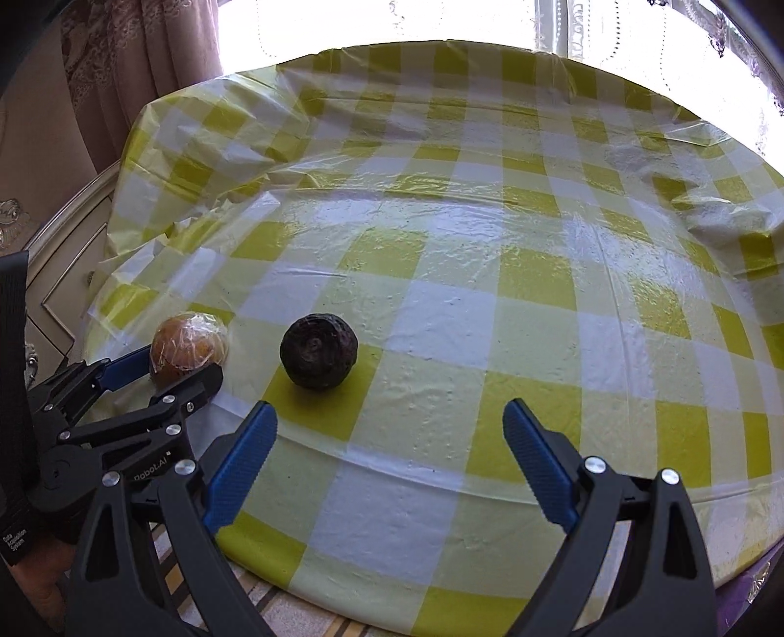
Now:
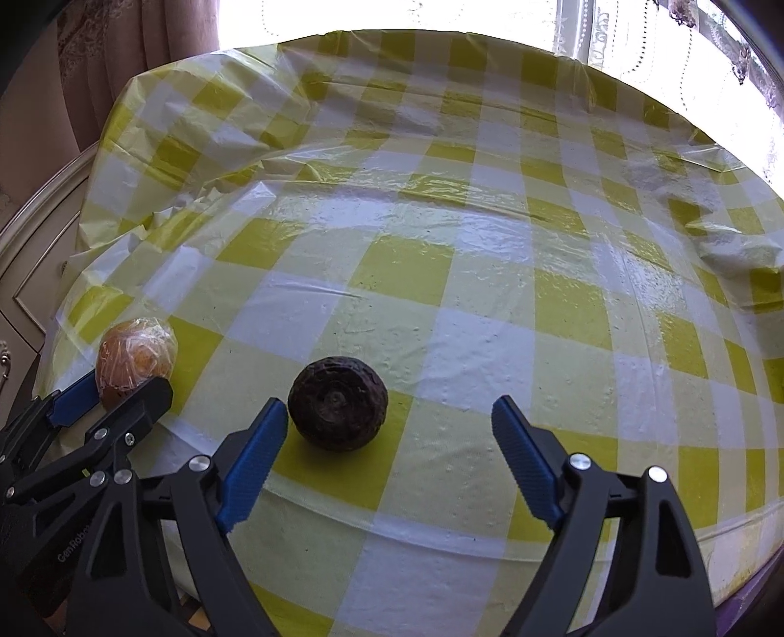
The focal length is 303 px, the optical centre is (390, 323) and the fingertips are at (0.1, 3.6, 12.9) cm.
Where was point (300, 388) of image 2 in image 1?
[288, 337]
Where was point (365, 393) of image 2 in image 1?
[336, 336]
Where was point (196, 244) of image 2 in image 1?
[212, 245]
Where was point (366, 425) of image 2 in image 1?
[337, 362]
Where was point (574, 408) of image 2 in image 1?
[534, 359]
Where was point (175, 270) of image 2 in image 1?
[195, 267]
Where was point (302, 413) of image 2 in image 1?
[289, 358]
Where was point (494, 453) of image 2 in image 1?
[453, 395]
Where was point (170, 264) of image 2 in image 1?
[190, 263]
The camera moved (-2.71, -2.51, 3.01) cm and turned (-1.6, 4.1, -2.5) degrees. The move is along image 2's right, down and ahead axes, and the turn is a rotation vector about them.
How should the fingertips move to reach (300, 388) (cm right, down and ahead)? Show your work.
Match in image 1: (288, 337)
Lens distortion: small
Without the rotation = (288, 337) rotated by (1.6, -4.1, 2.5) degrees = (263, 324)
Parallax in y = 324 - 388 = -64 px
Pixels from centre = 324 - 323 = 1 px
Depth = (focal length · move down - pixels from centre · move ahead) / parallax = (303 · (-2.51) - 1 · 3.01) / (-64) = (-760.53 - 3.01) / (-64) = -763.54 / (-64) = 11.9 cm
Right of the camera ≈ -3.7 cm
Down from the camera ≈ 2.7 cm
Offset = (right, down, depth) - fingertips = (-3.7, 2.7, 11.9) - (0.1, 3.6, 12.9) = (-3.8, -0.9, -1.0) cm
Between the fingers? maybe
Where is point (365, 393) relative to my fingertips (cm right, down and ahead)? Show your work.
Match in image 1: (336, 336)
Lens distortion: small
Without the rotation = (336, 336) rotated by (1.6, -4.1, 2.5) degrees = (313, 325)
Parallax in y = 325 - 393 = -68 px
Pixels from centre = 325 - 323 = 2 px
Depth = (focal length · move down - pixels from centre · move ahead) / parallax = (303 · (-2.51) - 2 · 3.01) / (-68) = (-760.53 - 6.02) / (-68) = -766.55 / (-68) = 11.3 cm
Right of the camera = (x - centre x) · depth / focal length = (365 - 390) · 11.3 / 303 = -0.9 cm
Down from the camera = (y - centre y) · depth / focal length = (393 - 323) · 11.3 / 303 = 2.6 cm
Offset = (right, down, depth) - fingertips = (-0.9, 2.6, 11.3) - (0.1, 3.6, 12.9) = (-1.0, -1.0, -1.6) cm
Between the fingers? maybe
